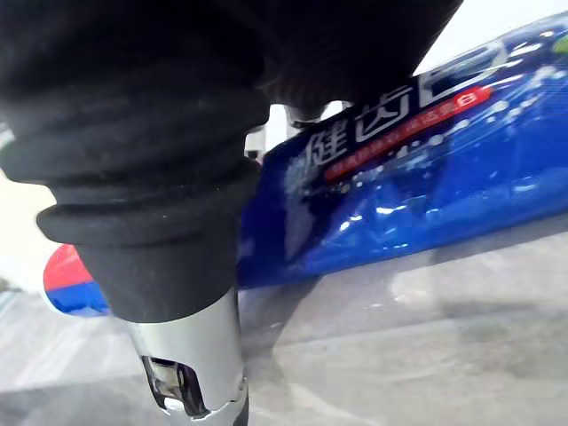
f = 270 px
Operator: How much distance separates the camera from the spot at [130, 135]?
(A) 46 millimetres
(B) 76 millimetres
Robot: (A)
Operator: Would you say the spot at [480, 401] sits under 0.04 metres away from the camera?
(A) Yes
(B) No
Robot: (B)
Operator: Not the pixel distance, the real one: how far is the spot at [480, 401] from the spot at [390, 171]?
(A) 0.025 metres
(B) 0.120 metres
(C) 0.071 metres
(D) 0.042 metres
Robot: (C)
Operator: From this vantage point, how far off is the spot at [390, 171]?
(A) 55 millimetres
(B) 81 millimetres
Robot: (B)
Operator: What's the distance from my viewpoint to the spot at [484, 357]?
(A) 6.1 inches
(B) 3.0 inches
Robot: (B)
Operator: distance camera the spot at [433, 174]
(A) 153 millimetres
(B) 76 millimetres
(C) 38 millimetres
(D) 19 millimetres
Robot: (B)
